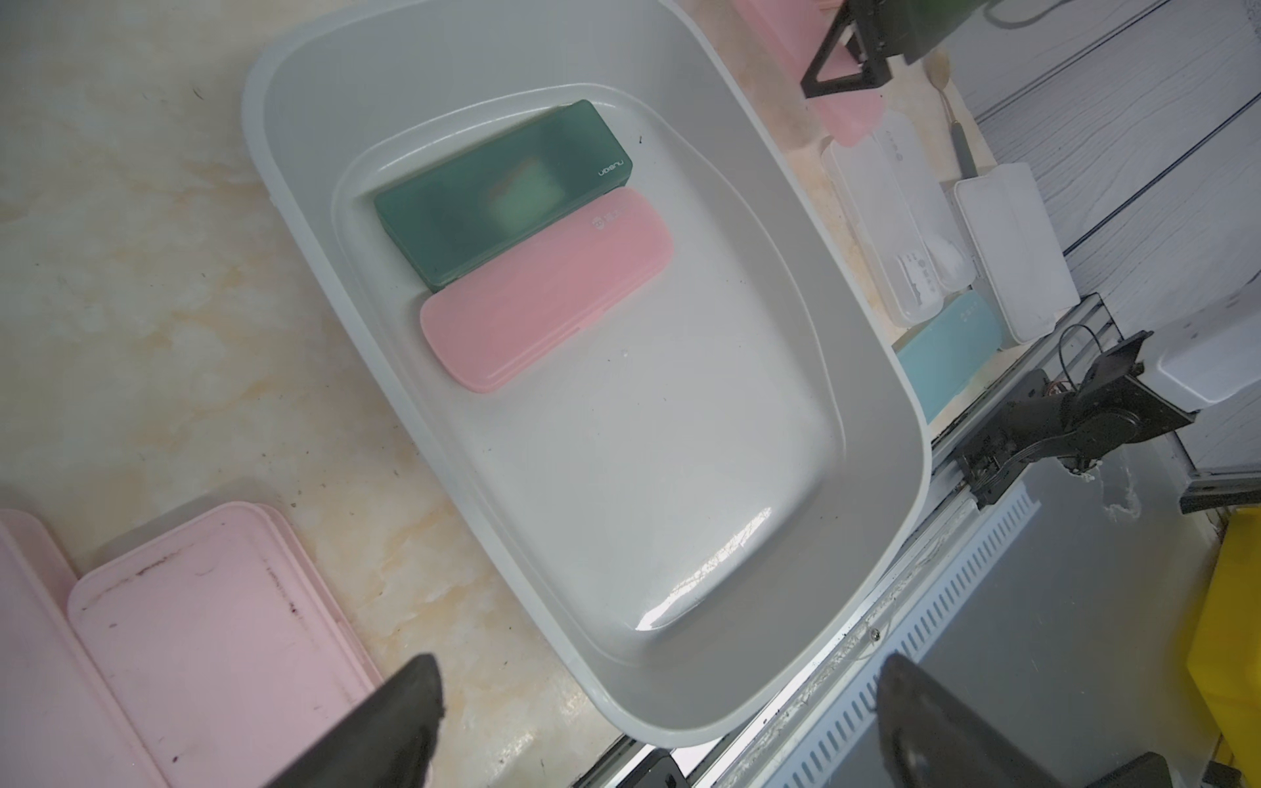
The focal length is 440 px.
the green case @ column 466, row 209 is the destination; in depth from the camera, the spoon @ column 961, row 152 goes closer
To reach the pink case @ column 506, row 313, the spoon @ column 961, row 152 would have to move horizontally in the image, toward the left.
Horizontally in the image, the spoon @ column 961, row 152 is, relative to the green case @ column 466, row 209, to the right.
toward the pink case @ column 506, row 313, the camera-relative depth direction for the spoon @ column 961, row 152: closer
